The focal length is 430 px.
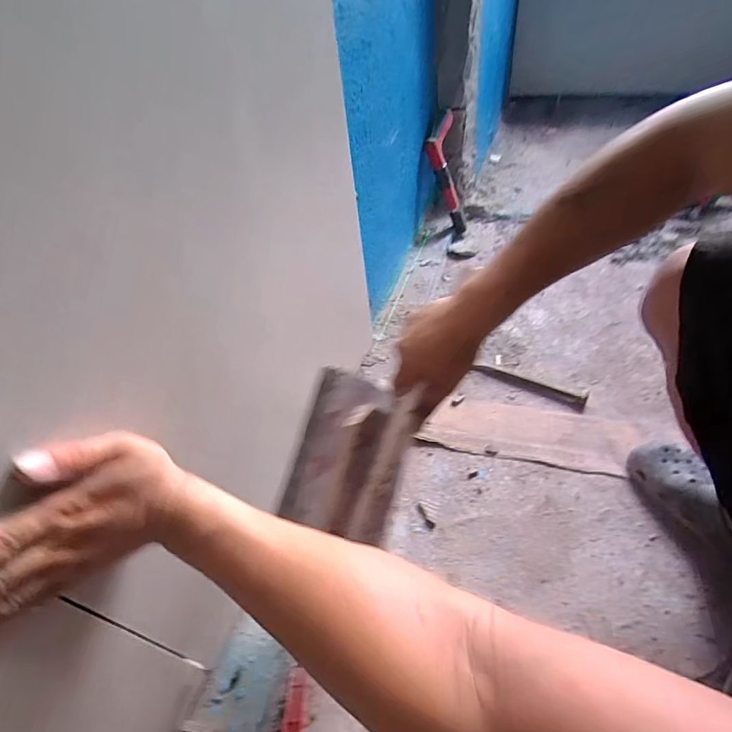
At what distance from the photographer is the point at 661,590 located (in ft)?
1.908

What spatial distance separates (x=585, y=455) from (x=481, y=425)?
0.572 ft

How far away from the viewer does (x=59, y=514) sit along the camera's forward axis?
0.891 feet

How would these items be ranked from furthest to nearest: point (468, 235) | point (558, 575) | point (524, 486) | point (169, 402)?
point (468, 235) → point (169, 402) → point (524, 486) → point (558, 575)

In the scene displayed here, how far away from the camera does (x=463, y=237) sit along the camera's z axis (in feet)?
4.071

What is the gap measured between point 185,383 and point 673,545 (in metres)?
0.973

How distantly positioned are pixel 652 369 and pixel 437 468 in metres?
0.492

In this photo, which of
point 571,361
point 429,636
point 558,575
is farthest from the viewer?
point 571,361

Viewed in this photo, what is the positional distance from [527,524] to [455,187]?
92.7cm

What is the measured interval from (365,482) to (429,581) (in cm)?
20.1

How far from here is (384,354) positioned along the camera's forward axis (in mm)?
911

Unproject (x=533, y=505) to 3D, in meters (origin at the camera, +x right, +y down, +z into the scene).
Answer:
(0.263, 0.220, 0.680)

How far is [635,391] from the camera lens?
81.5 cm

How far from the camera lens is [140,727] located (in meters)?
0.478

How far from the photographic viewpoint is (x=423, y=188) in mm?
1140

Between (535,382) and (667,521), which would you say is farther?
(535,382)

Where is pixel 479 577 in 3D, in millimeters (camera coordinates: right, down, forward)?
(161, 301, 615)

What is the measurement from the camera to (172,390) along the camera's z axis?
3.309 ft

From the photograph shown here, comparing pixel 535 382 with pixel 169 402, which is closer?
pixel 535 382

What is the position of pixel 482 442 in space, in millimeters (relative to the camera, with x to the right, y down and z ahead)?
(207, 135, 768)

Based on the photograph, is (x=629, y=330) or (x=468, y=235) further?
(x=468, y=235)

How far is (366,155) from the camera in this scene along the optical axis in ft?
2.412

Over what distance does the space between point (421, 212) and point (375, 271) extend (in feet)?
1.185
